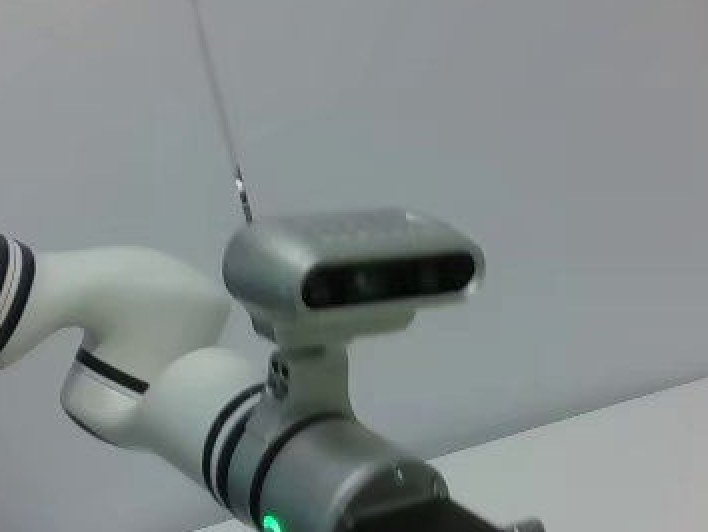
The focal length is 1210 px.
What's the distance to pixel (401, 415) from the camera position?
90.7 cm, roughly.
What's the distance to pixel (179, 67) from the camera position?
84.9 cm, roughly.
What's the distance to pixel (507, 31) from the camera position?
87.9 cm, roughly.
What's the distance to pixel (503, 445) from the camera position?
88.6 cm, roughly.
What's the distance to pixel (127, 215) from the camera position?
85.7 cm, roughly.
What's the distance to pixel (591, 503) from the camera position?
73.6 cm, roughly.
